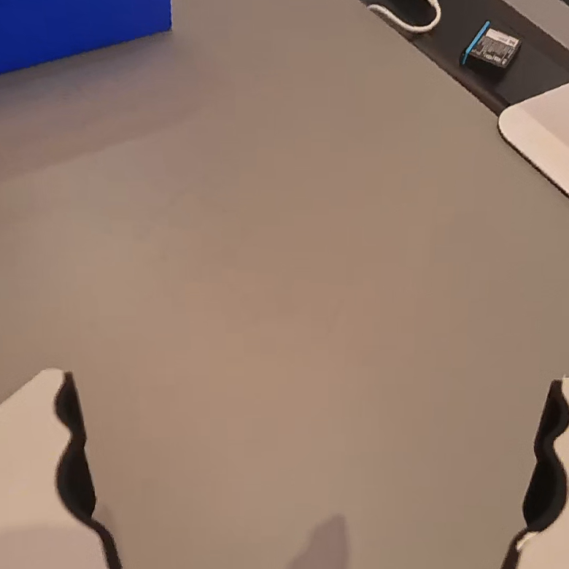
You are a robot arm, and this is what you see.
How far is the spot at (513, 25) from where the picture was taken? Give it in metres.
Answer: 0.606 m
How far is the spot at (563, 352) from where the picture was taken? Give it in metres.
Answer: 0.366 m
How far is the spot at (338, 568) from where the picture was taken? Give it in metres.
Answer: 0.276 m
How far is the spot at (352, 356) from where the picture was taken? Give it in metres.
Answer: 0.362 m
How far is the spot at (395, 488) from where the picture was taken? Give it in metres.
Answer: 0.305 m
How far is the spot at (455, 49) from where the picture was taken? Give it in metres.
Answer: 0.576 m
